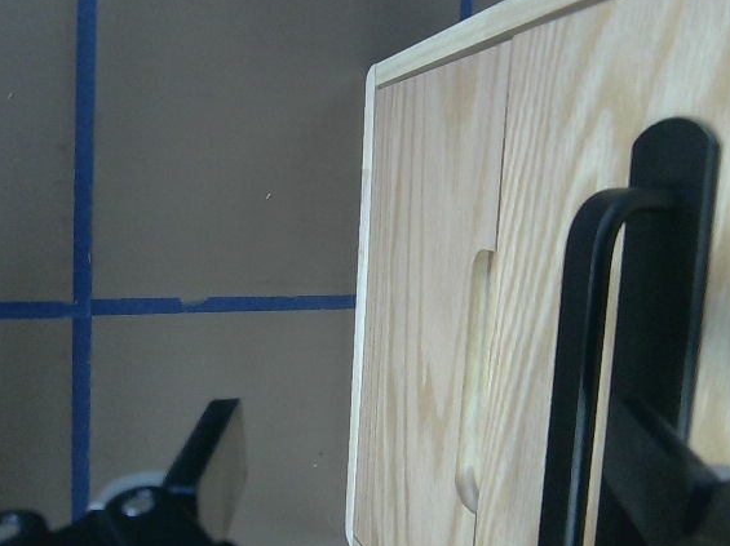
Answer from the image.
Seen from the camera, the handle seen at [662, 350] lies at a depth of 16.7 cm.
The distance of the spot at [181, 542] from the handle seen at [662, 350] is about 13.6 cm.
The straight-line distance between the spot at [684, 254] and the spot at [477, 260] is 11.4 cm.
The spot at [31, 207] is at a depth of 33.3 cm.
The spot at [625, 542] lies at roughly 17.6 cm from the camera.
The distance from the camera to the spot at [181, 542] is 9.0 cm.
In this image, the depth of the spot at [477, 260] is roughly 27.2 cm.
